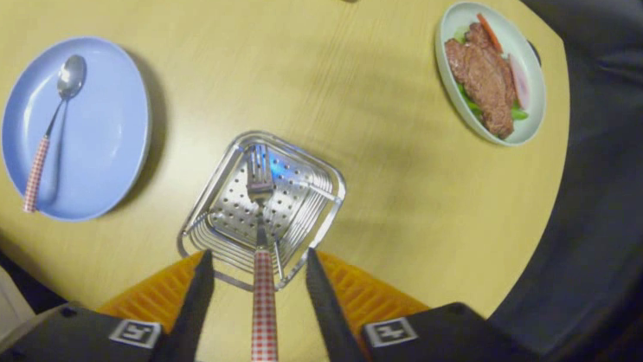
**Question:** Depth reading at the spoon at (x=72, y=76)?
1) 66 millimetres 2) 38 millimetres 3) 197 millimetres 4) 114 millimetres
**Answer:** 3

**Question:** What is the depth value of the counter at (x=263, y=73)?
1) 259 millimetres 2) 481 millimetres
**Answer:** 1

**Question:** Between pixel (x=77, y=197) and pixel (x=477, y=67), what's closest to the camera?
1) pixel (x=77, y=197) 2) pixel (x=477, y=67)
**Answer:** 1

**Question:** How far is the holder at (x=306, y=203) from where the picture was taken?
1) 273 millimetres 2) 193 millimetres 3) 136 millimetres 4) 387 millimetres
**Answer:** 1

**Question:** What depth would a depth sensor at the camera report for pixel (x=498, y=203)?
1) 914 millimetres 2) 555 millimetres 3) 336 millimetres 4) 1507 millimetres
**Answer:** 3

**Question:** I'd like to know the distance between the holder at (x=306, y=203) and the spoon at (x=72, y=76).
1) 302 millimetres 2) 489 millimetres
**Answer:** 1

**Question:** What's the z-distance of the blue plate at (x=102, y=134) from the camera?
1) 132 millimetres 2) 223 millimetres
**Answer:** 2

